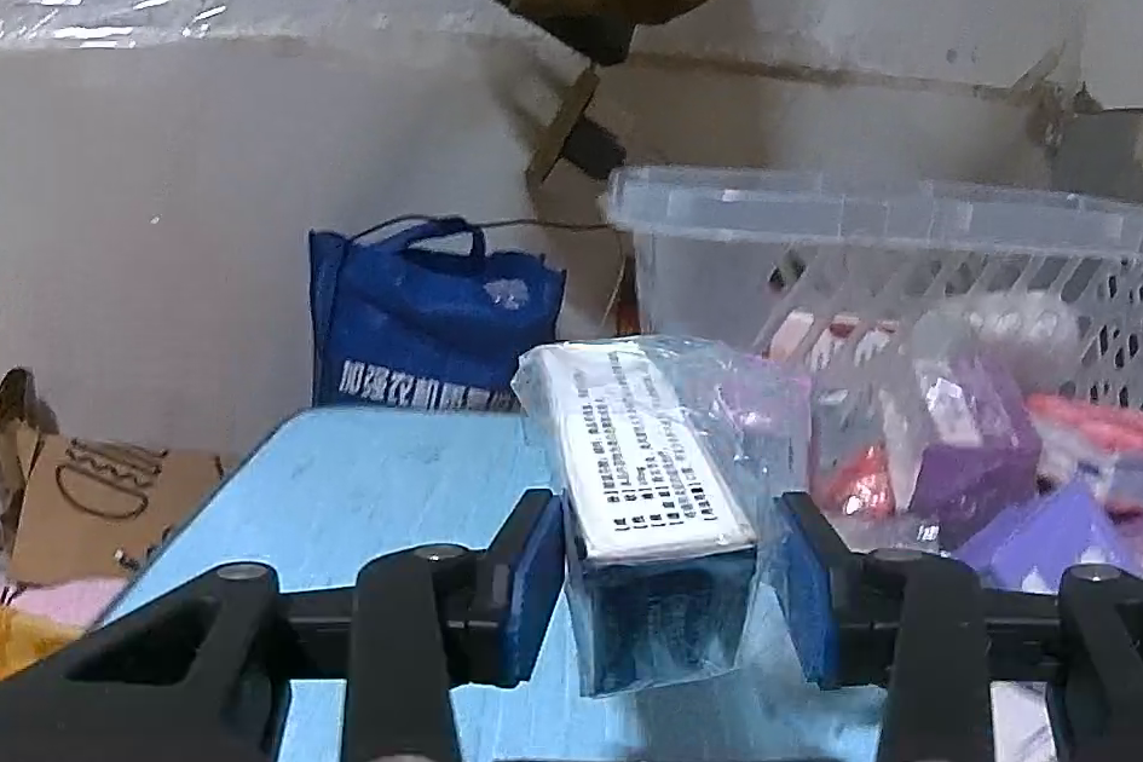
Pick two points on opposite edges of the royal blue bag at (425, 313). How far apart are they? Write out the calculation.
Actual size ~ 25.2 cm
Opposite edges: (312, 313), (558, 313)
Apparent size = 558 - 312 = 246 px
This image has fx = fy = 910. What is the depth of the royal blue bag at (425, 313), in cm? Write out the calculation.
Depth = focal length * actual size / apparent size = 910 * 25.2 / 246 = 93.2 cm
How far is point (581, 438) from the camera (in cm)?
15.5
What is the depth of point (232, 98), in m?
0.87
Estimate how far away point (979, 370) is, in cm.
29.9
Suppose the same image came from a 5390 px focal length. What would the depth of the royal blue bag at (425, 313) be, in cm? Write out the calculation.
Depth = focal length * actual size / apparent size = 5390 * 25.2 / 246 = 552.1 cm
